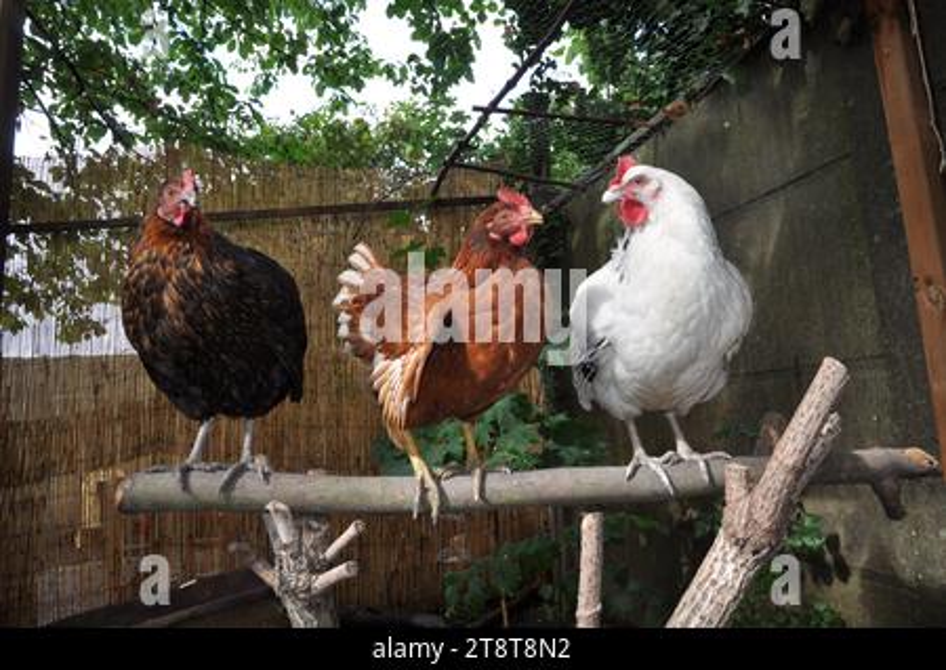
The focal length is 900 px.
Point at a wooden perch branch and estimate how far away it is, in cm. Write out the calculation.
Position in the image: (495, 488)
Endpoints: (116, 500), (936, 469)
Size in pixels = sqrt((936 - 116)^2 + (500 - 469)^2) = 821 px
Actual size: about 98.0 cm
Depth = focal length * actual size / size in pixels = 900 * 98.0 / 821 = 107.4 cm
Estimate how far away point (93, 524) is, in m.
1.55
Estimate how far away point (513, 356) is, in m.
1.15
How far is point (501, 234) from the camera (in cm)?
118.1
